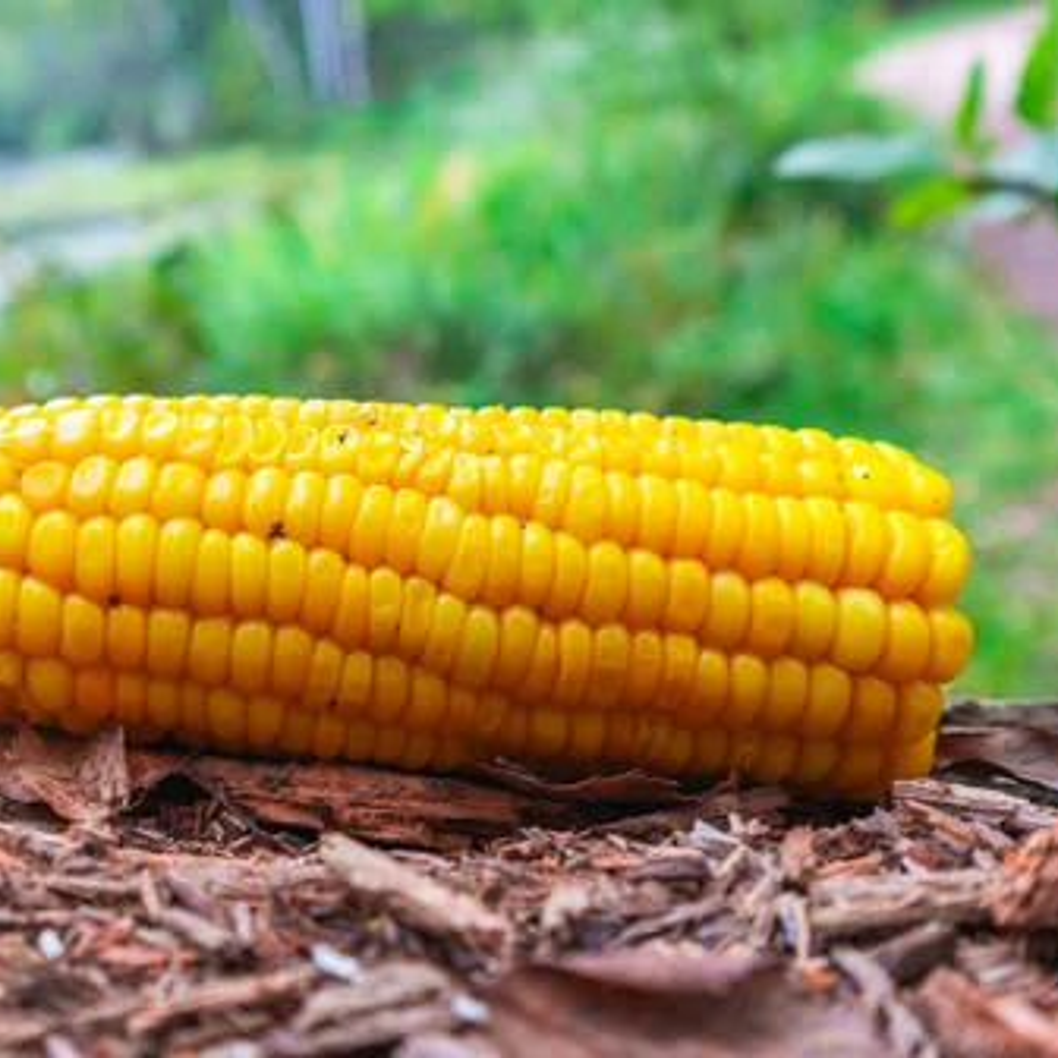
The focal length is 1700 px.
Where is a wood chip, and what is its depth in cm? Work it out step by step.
Position in the image: (414, 895)
Opposite edges: (322, 845), (508, 943)
Size in pixels = sqrt((508 - 322)**2 + (943 - 845)**2) = 210 px
Physical size ~ 2.4 cm
Depth = focal length * physical size / size in pixels = 1700 * 2.4 / 210 = 19.4 cm
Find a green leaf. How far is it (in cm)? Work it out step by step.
Position in the image: (858, 159)
Opposite edges: (776, 162), (943, 155)
Size in pixels = sqrt((943 - 776)**2 + (162 - 155)**2) = 167 px
Physical size ~ 3.4 cm
Depth = focal length * physical size / size in pixels = 1700 * 3.4 / 167 = 34.6 cm
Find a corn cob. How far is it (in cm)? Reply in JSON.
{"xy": [404, 587], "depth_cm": 23.9}
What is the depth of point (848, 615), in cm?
24.3
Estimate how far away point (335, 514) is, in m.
0.240
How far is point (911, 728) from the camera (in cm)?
24.7
